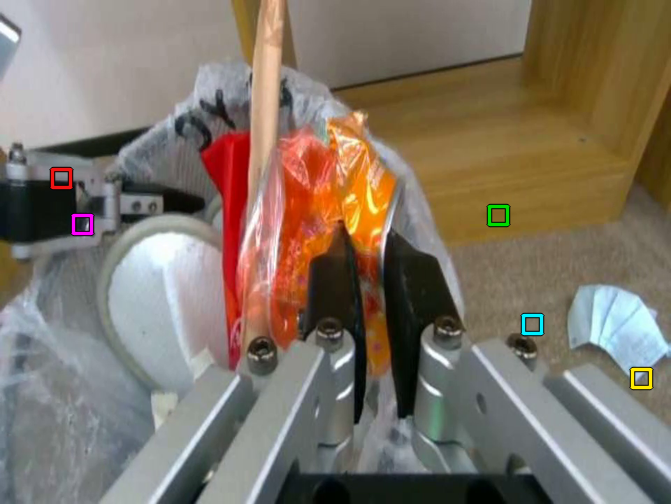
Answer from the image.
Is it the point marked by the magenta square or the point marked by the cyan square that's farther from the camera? The point marked by the cyan square.
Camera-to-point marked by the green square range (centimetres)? 57.0 cm.
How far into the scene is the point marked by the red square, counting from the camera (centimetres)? 18.1 cm.
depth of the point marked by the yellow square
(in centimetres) 40.9 cm.
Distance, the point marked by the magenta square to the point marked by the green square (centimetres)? 56.6 cm.
